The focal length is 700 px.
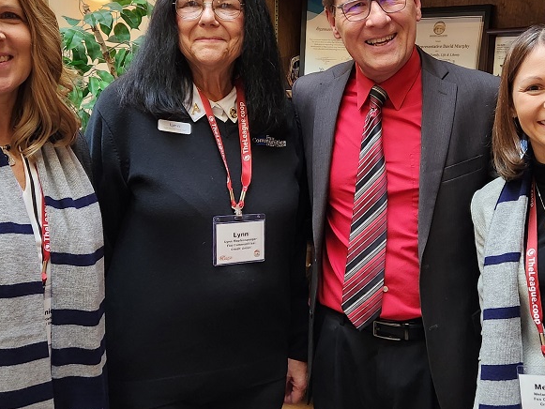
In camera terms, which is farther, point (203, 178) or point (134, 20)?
point (134, 20)

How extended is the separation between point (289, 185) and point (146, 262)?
39cm

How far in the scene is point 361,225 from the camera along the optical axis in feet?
5.35

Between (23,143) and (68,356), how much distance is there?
0.44 m

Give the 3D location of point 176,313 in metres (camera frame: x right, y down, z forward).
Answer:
(-0.21, 0.24, 1.59)

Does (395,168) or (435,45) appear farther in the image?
(435,45)

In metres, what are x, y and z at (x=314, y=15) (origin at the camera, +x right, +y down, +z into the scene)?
(0.15, -0.65, 2.38)

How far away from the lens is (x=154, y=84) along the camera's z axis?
161 cm

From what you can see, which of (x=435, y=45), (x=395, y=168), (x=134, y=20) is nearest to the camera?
(x=395, y=168)

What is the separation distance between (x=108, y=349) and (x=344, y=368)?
0.55 meters

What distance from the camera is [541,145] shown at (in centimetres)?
139

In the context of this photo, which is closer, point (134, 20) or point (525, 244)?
point (525, 244)

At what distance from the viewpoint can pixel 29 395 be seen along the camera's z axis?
140cm

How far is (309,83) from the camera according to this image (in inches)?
74.6

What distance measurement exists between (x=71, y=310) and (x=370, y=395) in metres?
0.71

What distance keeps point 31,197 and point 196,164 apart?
36 cm

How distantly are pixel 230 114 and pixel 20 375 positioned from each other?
0.73 meters

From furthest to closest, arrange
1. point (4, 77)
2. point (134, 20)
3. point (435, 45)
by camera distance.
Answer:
point (134, 20)
point (435, 45)
point (4, 77)

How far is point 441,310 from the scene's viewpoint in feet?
5.13

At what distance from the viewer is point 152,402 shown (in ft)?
5.25

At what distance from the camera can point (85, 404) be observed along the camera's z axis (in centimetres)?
150

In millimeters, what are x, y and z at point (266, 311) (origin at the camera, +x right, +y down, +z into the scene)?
(-11, 254, 1675)

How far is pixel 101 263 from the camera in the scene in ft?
5.03
